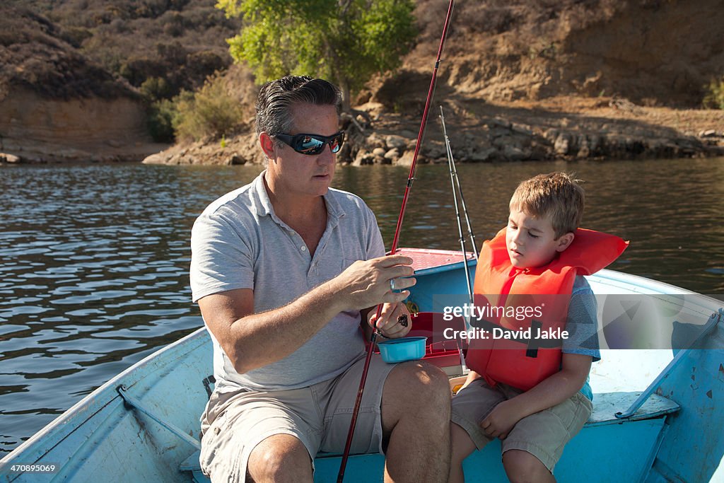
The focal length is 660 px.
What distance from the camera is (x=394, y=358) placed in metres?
2.57

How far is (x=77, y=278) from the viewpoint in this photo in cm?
870

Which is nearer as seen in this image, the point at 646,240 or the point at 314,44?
the point at 646,240

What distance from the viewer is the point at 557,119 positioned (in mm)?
28562

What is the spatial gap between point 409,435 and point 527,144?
26.2m

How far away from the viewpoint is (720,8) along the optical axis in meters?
33.5

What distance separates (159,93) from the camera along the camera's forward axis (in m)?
48.4

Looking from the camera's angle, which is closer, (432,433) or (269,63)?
(432,433)

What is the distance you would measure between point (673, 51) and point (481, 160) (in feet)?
46.3

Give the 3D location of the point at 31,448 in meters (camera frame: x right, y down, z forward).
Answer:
(-1.12, 0.70, 2.25)

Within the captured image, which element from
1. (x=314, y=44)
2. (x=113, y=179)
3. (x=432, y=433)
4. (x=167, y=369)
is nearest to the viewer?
(x=432, y=433)

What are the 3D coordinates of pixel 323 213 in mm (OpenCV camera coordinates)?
(-165, -121, 2828)

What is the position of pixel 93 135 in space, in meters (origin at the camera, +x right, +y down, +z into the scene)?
(-16.42, -6.49, 40.41)

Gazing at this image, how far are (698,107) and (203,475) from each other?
33.0m

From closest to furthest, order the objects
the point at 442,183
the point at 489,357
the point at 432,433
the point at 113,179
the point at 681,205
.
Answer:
the point at 432,433 < the point at 489,357 < the point at 681,205 < the point at 442,183 < the point at 113,179

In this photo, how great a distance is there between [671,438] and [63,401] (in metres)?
4.21

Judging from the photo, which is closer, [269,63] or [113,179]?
[113,179]

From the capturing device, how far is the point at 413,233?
11766 millimetres

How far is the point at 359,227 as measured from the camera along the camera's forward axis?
289 cm

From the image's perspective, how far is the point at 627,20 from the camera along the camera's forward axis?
3347 centimetres

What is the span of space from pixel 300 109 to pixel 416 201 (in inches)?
530

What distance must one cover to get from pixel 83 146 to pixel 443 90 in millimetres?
21184

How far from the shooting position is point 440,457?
231 centimetres
